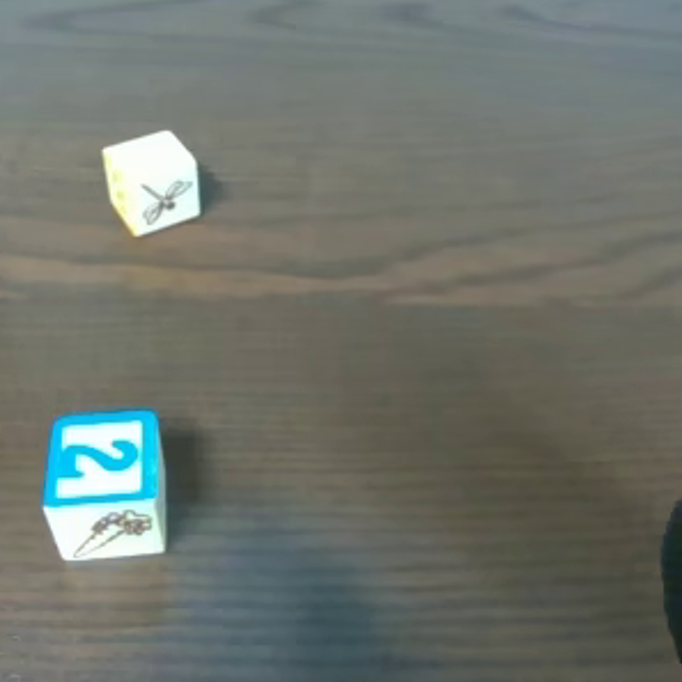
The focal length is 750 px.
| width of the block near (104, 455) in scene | 3.2 centimeters |
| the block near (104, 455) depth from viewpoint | 20.6 centimeters |
